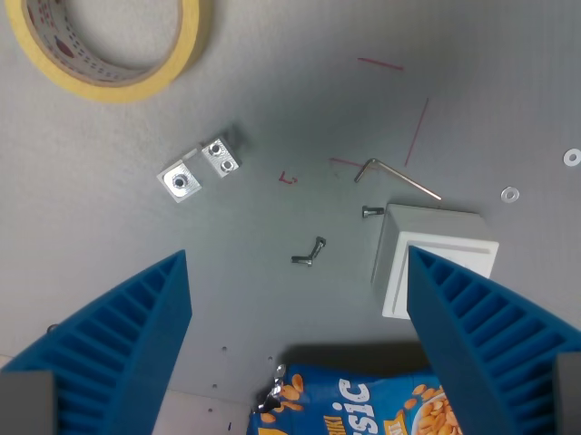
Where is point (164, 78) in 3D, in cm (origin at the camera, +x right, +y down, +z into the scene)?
(-7.6, -8.6, 32.4)

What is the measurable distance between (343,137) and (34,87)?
219 millimetres

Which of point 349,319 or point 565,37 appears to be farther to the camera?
point 349,319

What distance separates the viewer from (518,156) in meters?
0.407

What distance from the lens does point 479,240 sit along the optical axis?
378 millimetres

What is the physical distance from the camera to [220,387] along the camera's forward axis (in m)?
0.507

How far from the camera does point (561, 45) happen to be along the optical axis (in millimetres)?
373

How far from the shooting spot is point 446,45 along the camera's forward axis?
37.2 centimetres

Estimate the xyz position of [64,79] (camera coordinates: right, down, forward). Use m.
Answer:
(-0.139, -0.088, 0.336)

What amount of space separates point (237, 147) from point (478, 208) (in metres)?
0.191

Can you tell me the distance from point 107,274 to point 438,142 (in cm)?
28.2

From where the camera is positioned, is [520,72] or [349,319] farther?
[349,319]

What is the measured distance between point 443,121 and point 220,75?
0.162 meters

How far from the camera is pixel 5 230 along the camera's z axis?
17.11 inches

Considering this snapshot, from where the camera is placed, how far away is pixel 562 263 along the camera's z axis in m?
0.448

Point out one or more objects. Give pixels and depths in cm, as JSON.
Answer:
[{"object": "grey table", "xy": [300, 127], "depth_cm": 39.7}]

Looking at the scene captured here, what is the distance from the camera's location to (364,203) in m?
0.424
